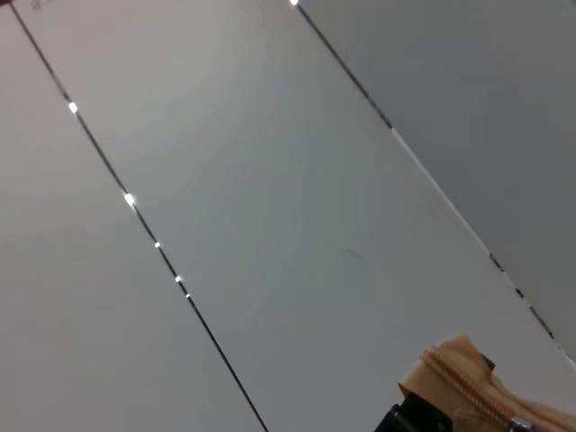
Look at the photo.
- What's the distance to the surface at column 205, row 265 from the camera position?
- 81.8 cm
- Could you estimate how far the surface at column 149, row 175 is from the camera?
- 85.4 cm
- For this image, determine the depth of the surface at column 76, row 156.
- 86.1 cm
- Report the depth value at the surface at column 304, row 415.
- 76.6 cm
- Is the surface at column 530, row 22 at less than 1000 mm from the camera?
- yes
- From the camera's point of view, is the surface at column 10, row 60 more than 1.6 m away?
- no
